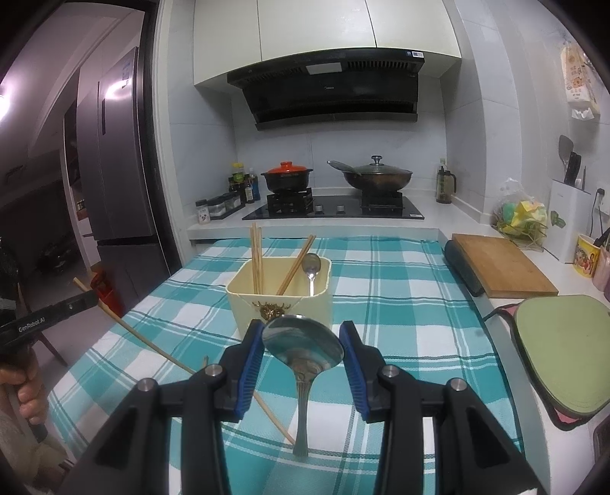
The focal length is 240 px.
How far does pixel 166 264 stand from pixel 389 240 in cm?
99.6

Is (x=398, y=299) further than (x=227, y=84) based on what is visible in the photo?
No

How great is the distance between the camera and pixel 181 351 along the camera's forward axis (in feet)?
1.27

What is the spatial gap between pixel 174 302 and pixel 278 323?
21.45 inches

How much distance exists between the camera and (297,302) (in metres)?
0.32

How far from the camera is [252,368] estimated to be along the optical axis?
9.1 cm

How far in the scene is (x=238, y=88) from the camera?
1039mm

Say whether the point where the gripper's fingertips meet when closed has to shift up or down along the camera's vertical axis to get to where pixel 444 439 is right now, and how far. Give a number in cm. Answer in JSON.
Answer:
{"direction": "down", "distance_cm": 2.1}

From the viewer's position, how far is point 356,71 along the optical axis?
78.3 cm

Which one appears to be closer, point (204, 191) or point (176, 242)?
point (176, 242)

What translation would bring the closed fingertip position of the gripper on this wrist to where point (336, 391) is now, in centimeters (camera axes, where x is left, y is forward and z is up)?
(-5.0, 17.0, -14.8)

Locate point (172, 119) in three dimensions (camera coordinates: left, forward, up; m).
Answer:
(0.554, 0.752, 0.618)

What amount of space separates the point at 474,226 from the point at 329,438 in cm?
83.8

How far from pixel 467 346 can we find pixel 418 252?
0.39 metres

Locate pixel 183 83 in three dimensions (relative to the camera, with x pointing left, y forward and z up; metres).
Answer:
(0.552, 0.748, 0.847)

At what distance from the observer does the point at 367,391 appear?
0.232 feet

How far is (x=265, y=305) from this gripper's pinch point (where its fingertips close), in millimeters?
211

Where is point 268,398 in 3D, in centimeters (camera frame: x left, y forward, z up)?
(4.8, 29.8, -19.6)

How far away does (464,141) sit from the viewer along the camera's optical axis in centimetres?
74.6

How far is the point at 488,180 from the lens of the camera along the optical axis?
62.4cm

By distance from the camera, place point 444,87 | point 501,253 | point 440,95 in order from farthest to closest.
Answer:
point 440,95
point 444,87
point 501,253

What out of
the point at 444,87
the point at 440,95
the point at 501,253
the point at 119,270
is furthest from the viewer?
the point at 119,270

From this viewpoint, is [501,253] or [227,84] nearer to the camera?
[501,253]

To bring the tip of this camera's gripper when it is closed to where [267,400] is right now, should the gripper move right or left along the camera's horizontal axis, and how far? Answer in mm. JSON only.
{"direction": "left", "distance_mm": 51}

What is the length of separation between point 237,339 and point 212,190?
0.93m

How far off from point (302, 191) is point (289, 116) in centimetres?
44.3

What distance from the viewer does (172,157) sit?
0.81 m
